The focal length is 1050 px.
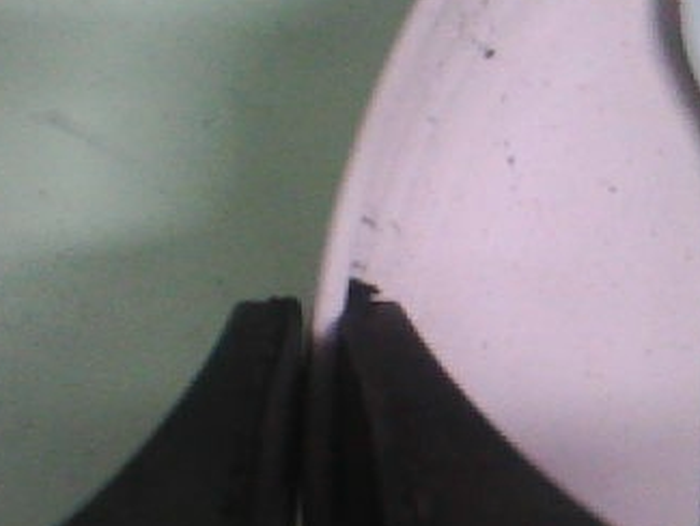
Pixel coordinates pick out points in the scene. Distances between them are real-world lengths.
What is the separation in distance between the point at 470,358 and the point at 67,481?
0.204 feet

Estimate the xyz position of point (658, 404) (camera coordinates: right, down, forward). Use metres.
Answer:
(0.048, 0.022, 0.171)

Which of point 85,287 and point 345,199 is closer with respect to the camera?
point 345,199

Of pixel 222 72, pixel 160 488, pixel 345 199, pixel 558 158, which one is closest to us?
pixel 160 488

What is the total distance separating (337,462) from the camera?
0.113 m

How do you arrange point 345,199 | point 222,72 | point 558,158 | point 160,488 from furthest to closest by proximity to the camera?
point 222,72, point 558,158, point 345,199, point 160,488

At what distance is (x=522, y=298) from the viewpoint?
157 mm

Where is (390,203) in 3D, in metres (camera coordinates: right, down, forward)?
(0.006, -0.008, 0.144)

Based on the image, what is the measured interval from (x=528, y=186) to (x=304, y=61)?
5.5cm

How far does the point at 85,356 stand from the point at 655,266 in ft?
0.297

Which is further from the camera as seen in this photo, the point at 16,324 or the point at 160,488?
the point at 16,324

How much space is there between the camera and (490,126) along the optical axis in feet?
0.504

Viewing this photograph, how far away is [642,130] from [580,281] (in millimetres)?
27

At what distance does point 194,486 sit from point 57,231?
9.4 centimetres

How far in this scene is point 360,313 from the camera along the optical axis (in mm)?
120

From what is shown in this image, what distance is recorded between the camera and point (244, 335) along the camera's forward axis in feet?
0.366

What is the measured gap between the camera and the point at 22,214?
16.5cm

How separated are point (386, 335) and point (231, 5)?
9.5cm

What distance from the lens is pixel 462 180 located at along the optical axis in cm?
15.1

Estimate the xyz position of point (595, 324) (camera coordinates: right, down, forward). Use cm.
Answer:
(3.7, 0.9, 16.5)

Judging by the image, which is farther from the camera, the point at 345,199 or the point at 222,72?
the point at 222,72

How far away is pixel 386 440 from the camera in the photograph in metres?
0.090

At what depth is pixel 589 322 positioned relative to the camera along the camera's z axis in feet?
0.537
